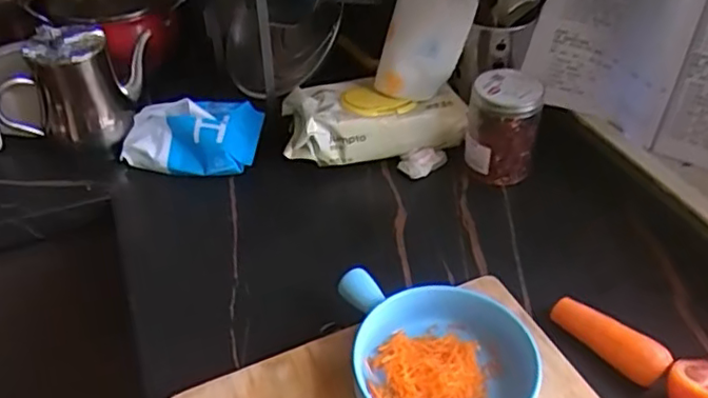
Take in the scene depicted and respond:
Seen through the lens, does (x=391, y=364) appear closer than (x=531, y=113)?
Yes

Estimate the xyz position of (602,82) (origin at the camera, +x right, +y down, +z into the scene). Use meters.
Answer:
(0.306, -0.144, 0.785)

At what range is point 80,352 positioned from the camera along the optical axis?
3.098ft

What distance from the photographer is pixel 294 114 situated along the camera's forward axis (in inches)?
32.21

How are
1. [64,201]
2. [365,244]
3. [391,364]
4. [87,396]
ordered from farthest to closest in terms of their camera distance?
[87,396] > [64,201] > [365,244] > [391,364]

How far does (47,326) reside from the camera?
911 millimetres

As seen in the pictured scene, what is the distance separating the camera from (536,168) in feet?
2.709

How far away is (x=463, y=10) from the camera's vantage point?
72.6cm

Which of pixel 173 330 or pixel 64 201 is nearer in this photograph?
pixel 64 201

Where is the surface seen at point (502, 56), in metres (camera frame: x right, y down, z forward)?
(0.184, -0.177, 0.791)

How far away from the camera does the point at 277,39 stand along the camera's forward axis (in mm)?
838

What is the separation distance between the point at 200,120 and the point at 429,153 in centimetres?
29.3

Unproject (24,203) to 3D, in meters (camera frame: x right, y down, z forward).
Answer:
(-0.405, 0.006, 0.782)

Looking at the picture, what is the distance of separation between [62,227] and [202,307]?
0.791ft

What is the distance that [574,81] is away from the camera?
0.797 metres

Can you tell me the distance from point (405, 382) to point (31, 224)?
0.524m

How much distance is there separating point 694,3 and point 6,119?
814 mm

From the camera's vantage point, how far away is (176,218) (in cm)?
86.2

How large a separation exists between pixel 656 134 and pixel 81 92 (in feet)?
2.235

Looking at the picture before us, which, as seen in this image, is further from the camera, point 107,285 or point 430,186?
point 107,285

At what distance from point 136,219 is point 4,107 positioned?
0.221 meters

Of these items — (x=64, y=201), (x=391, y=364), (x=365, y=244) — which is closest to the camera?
(x=391, y=364)

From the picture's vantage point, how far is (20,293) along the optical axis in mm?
860
